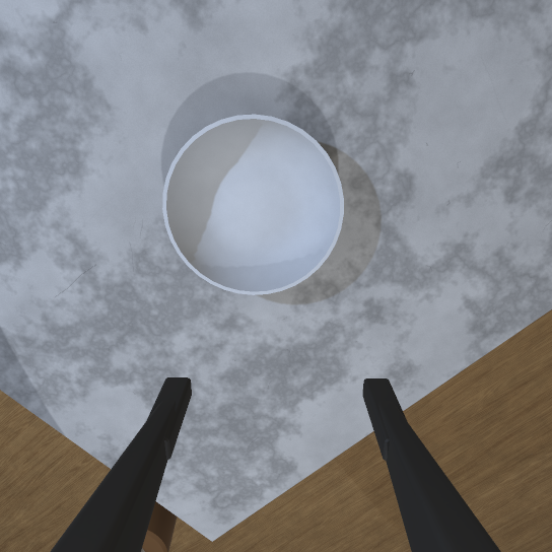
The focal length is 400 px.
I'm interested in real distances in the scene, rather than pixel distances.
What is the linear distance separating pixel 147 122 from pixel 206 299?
0.159 meters

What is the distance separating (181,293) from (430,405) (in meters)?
1.181

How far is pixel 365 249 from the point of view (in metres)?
0.358

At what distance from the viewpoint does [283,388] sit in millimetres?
408

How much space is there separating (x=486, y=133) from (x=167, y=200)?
10.32 inches

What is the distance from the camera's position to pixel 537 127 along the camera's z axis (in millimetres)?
324

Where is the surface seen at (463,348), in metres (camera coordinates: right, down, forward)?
(0.186, 0.072, 0.395)

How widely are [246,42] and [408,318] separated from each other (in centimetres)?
27.5

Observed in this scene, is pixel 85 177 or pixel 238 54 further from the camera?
pixel 85 177

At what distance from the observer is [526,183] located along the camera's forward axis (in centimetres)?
34.0

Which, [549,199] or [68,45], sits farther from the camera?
[549,199]

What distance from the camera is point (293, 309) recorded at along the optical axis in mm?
377

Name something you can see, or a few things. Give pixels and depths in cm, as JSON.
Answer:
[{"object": "bowl", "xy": [253, 204], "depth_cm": 33.8}]

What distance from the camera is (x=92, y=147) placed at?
32.4cm

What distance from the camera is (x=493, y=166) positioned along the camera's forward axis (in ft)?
1.097

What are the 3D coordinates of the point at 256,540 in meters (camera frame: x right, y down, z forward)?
(-0.075, 1.002, 1.509)

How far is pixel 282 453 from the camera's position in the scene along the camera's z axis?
0.437 meters
